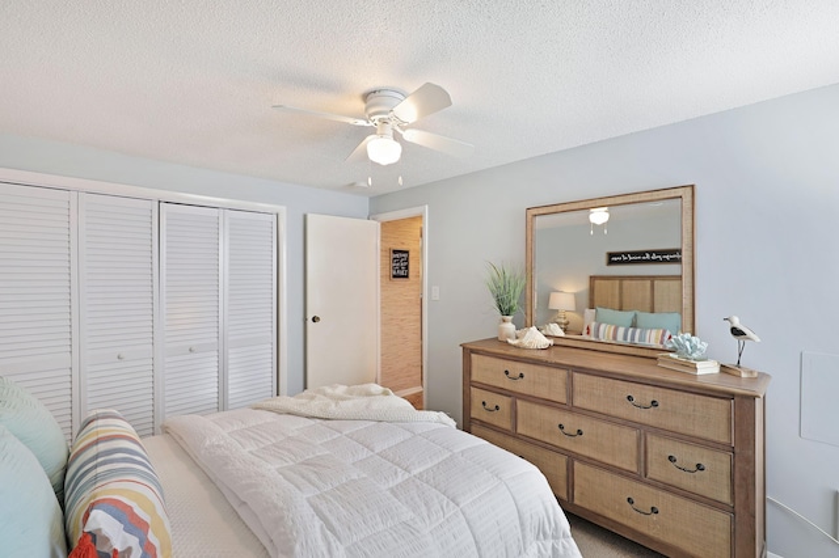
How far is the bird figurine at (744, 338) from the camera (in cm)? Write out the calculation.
Edge pixels: (727, 316), (740, 366)
Physical size ≈ 24.1 cm
Size in the image = √((740 − 727)² + (366 − 316)²) = 52 px
Focal length ≈ 400 px
Depth = focal length × physical size ÷ size in the image = 400 × 24.1 ÷ 52 = 185.4 cm
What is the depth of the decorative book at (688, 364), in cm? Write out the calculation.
Edge pixels: (656, 360), (720, 370)
Physical size ≈ 31.5 cm
Size in the image = √((720 − 656)² + (370 − 360)²) = 65 px
Depth = focal length × physical size ÷ size in the image = 400 × 31.5 ÷ 65 = 193.8 cm
